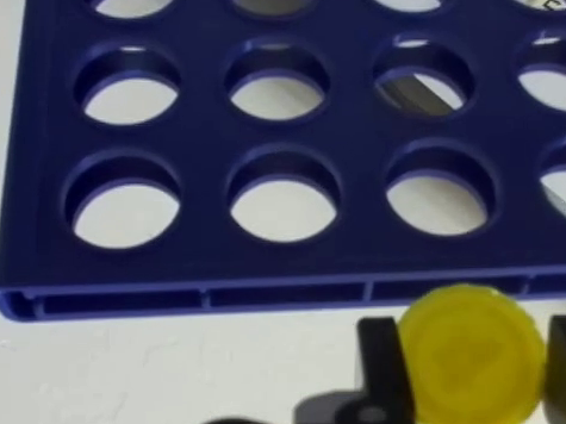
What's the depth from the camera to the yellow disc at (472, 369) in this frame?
6.2 in
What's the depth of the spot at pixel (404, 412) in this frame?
4.9 in
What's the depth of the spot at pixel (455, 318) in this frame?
6.3 in
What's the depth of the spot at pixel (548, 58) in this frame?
8.2 in
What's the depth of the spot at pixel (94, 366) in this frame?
12.5 in
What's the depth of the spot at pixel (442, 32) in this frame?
8.1 in
